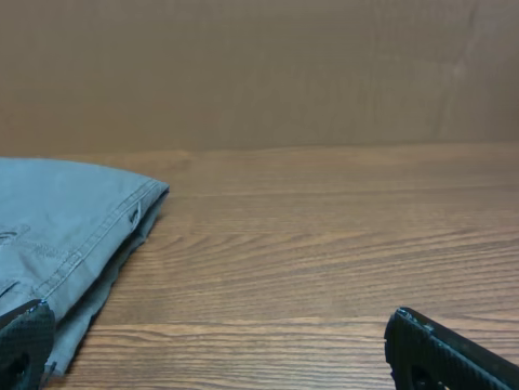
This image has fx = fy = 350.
What's the distance from the claw tips to the blue cloth at <7, 232> in m? Number only.
0.281
